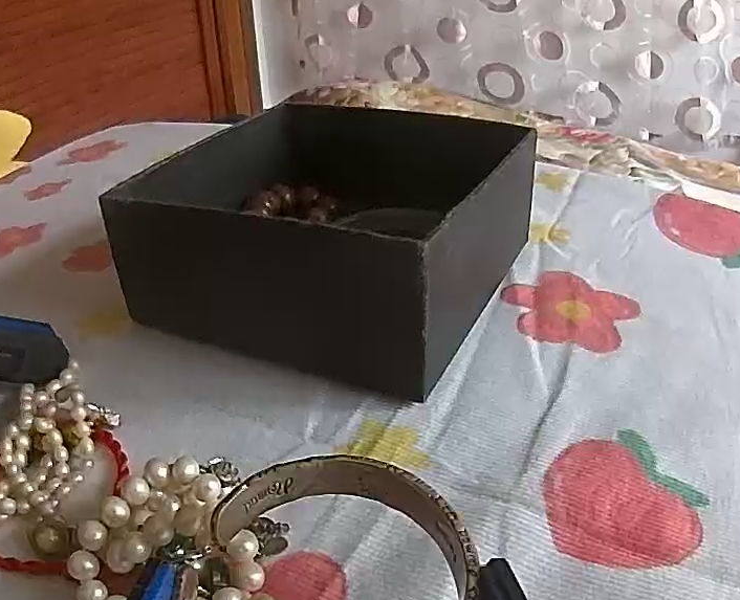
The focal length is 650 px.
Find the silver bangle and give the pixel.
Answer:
[331,598]

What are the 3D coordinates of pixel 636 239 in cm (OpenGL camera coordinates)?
(13.1, 3.4, -30.1)

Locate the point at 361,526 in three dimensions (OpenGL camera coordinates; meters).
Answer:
(-0.002, -0.058, -0.160)

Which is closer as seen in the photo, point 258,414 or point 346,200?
point 258,414

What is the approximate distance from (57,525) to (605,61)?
2.068 meters

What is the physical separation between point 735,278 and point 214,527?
0.260 m

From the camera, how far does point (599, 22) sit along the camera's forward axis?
1804mm

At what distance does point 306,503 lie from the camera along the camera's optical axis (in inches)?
6.58

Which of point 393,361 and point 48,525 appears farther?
point 393,361

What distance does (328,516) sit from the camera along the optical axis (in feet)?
0.535

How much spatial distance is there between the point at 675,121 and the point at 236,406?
2.033 m

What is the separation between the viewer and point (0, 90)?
875 millimetres

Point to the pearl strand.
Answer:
[38, 441]

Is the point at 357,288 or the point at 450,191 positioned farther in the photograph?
the point at 450,191

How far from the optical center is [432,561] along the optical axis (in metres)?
0.150

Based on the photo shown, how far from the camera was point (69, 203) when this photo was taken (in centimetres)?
37.3

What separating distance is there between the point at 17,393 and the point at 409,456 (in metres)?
0.146

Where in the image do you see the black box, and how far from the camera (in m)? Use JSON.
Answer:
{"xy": [321, 252], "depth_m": 0.185}

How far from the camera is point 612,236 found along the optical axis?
0.998ft

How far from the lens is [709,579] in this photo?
0.456 feet
